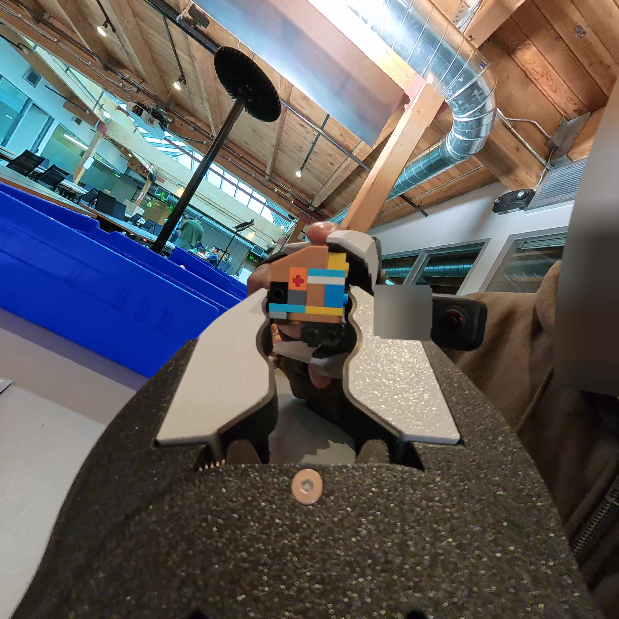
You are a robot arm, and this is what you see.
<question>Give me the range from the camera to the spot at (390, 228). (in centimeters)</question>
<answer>About 449.0 cm</answer>
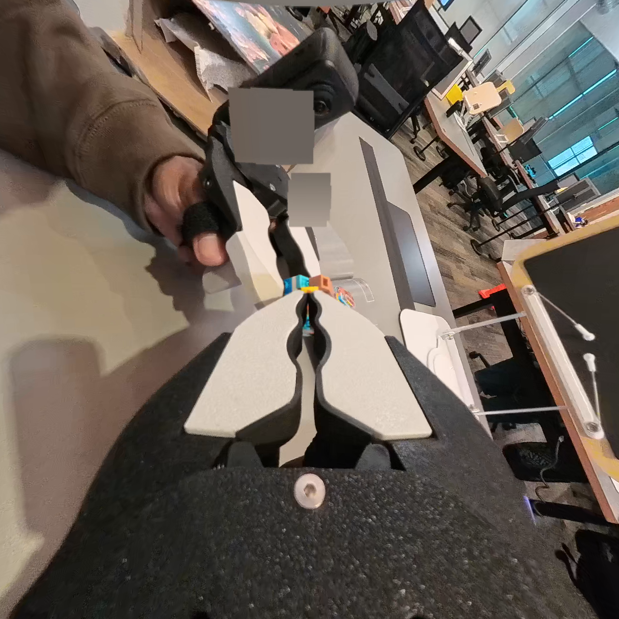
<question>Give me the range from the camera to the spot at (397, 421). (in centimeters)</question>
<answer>About 6.7 cm</answer>
